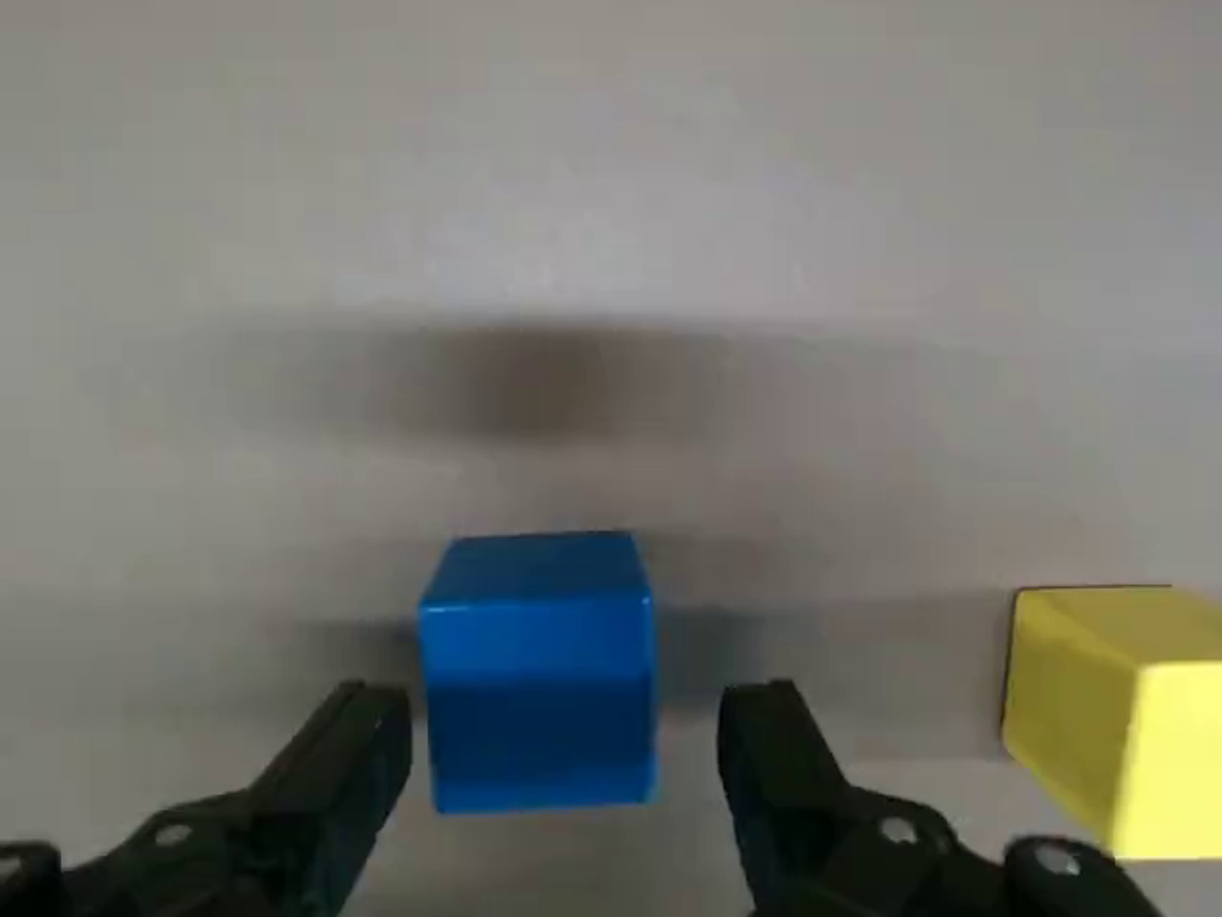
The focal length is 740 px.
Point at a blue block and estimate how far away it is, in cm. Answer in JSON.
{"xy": [537, 621], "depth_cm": 15.4}
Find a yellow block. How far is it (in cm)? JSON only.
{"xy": [1114, 692], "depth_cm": 16.9}
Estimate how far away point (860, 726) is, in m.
0.21
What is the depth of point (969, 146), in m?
0.19
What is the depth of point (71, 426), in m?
0.19
